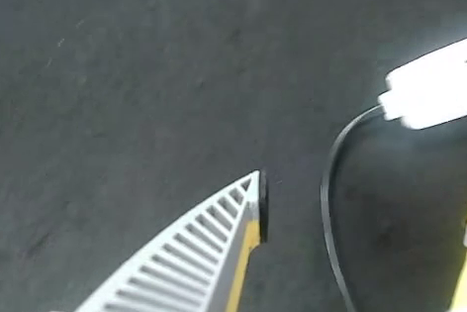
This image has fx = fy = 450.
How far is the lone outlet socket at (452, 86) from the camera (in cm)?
18.4
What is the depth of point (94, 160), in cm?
19.0
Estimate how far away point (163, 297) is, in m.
0.08
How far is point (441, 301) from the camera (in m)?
0.18
